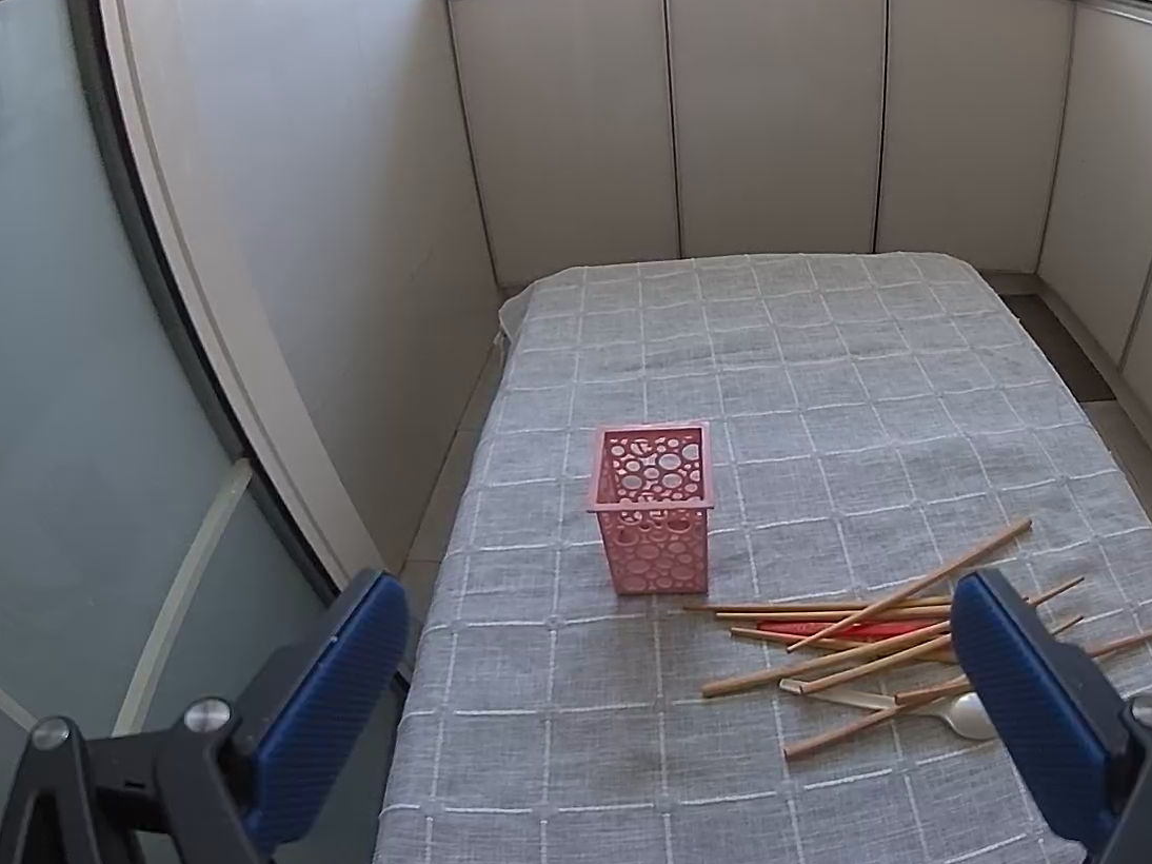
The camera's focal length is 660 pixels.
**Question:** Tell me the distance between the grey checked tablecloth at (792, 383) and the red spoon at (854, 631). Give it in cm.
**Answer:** 28.0 cm

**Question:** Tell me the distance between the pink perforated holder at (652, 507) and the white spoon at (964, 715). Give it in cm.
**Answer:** 22.1 cm

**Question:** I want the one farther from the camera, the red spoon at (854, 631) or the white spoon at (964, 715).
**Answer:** the red spoon

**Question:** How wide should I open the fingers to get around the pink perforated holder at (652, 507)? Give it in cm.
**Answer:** 6.5 cm

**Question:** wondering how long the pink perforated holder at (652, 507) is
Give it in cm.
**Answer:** 10.8 cm

